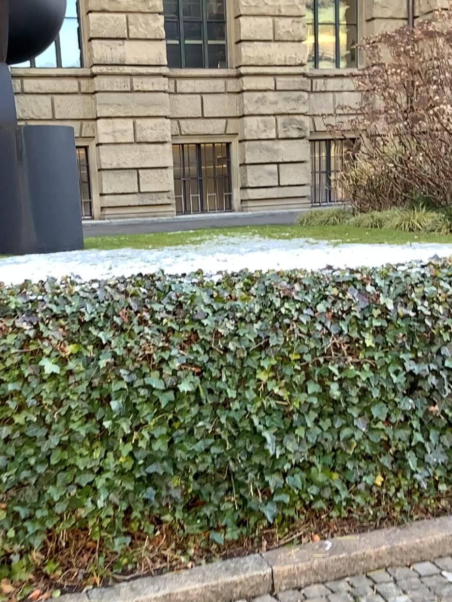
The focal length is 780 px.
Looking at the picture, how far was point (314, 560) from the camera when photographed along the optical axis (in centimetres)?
326

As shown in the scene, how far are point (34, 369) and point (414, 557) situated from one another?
1.79m

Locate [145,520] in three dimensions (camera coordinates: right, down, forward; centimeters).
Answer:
(-33, 91, 320)

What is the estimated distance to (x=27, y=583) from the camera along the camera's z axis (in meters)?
3.04

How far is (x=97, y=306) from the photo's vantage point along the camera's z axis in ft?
10.6

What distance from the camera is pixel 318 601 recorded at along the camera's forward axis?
3028mm

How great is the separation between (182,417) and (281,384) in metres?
0.47

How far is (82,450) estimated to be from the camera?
10.1ft

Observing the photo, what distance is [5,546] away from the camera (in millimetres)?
2996

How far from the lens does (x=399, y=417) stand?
11.9ft

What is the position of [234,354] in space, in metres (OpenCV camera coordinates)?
(0.03, 0.23, 3.34)

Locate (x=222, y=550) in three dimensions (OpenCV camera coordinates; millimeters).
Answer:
(-13, 1063, 3296)

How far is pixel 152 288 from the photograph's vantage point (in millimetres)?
3483

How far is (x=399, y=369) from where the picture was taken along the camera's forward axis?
365 cm
